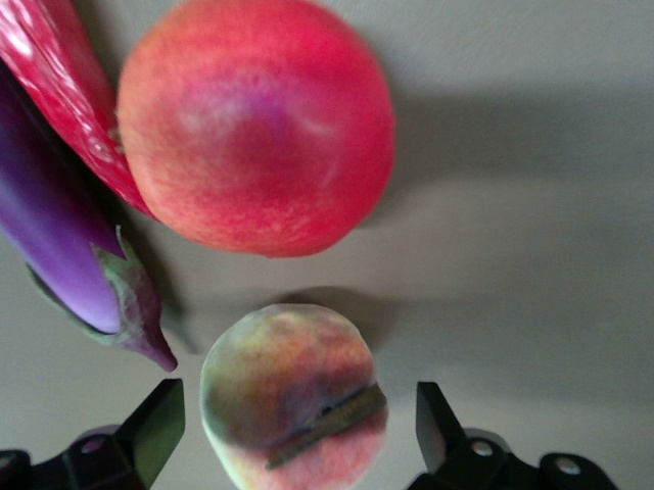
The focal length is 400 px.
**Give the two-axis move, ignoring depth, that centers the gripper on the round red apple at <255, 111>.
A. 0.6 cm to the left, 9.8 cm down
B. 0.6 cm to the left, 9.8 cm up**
B. 0.6 cm to the left, 9.8 cm up

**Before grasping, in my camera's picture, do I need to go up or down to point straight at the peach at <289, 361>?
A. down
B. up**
B. up

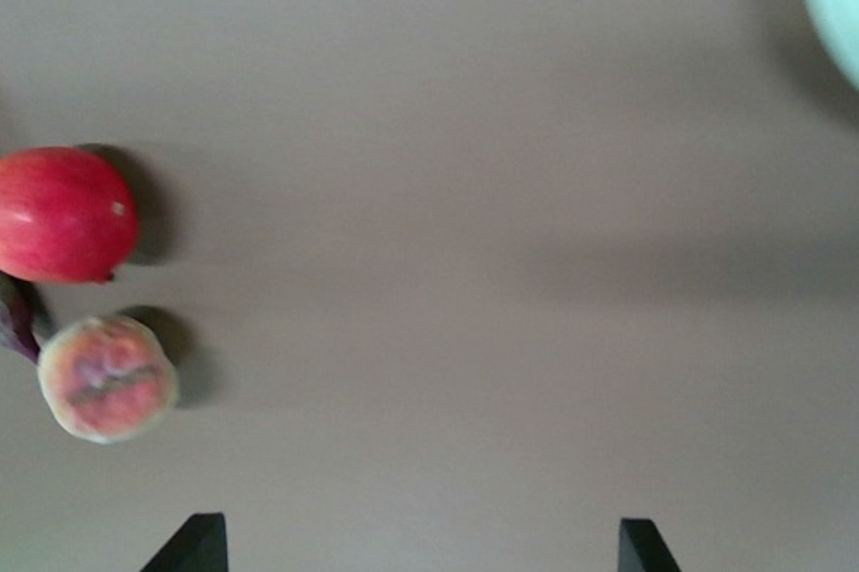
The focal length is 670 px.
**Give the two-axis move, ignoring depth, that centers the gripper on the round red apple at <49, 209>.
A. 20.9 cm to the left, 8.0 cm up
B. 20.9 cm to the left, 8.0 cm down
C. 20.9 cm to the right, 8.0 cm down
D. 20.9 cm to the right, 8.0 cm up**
A. 20.9 cm to the left, 8.0 cm up

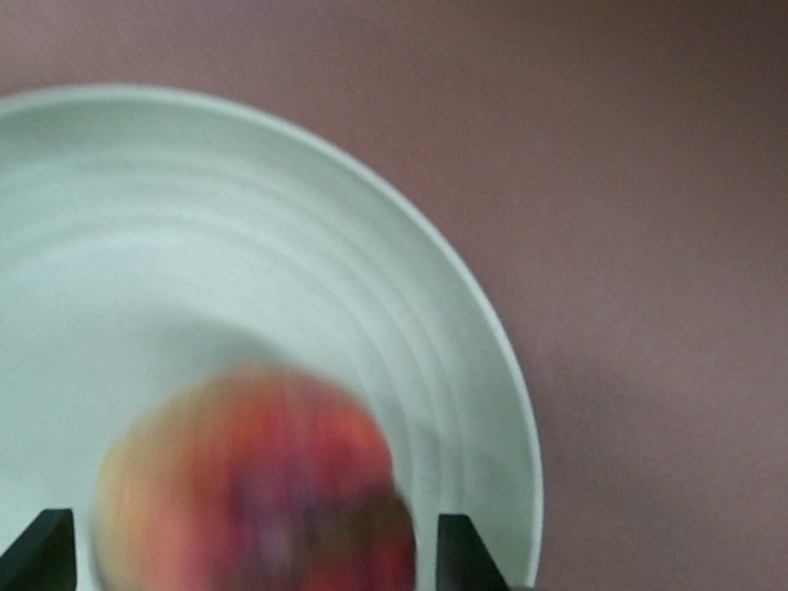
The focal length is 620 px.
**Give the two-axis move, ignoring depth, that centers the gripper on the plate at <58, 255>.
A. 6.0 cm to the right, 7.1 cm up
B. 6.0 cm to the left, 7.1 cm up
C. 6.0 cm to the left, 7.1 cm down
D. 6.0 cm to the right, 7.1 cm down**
B. 6.0 cm to the left, 7.1 cm up

